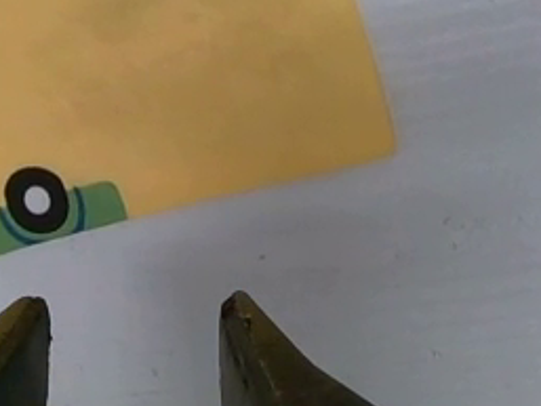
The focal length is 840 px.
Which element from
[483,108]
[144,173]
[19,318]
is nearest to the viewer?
[19,318]

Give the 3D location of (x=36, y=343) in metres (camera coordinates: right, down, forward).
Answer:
(-0.037, 0.022, 0.128)

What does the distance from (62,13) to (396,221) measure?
0.09 meters

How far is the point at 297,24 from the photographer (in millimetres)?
173

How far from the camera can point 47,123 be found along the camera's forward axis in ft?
0.64

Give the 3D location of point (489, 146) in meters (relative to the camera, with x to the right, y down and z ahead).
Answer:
(0.043, -0.011, 0.174)

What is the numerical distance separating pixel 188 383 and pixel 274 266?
0.04 m

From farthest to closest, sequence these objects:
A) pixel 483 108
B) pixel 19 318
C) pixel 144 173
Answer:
pixel 144 173, pixel 483 108, pixel 19 318

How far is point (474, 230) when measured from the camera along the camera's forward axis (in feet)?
0.59

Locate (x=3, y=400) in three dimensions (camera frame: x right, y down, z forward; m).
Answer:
(-0.034, 0.025, 0.103)

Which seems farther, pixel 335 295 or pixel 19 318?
pixel 335 295

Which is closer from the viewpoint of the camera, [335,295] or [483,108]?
[483,108]

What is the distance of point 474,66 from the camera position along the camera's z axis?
16.8cm

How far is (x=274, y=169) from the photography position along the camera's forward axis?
0.19 metres

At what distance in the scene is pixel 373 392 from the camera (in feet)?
0.66

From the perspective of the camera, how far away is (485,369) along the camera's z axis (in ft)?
0.63

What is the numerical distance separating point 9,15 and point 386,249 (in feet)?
0.33

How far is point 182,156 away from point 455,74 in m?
0.06

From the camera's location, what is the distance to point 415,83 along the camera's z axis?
17.2cm

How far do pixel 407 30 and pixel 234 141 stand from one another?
0.143 ft

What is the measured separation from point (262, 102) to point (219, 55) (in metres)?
0.01

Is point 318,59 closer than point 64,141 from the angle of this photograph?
Yes

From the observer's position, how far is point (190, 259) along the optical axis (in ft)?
0.65
